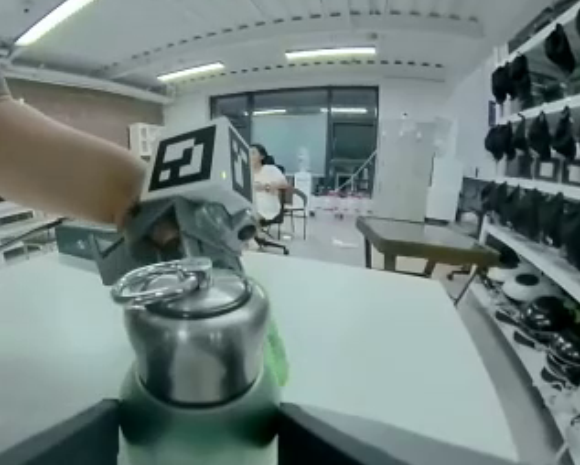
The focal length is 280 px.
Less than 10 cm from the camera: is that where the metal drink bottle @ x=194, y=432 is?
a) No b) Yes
b)
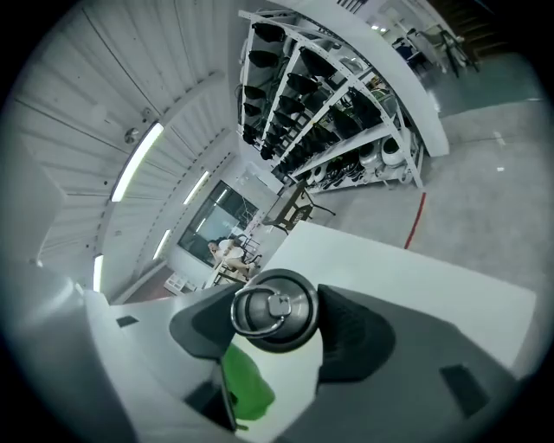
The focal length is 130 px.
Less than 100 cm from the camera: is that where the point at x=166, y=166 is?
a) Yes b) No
b)
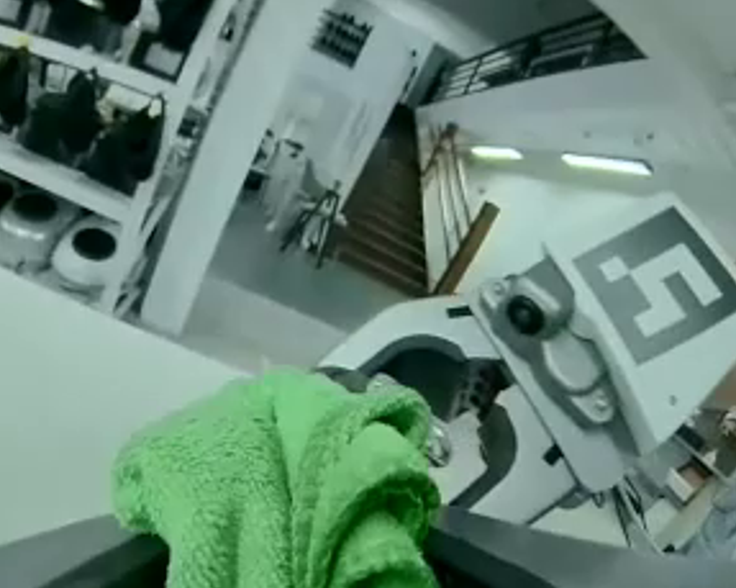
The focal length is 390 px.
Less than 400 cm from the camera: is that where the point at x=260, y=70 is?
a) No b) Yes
b)
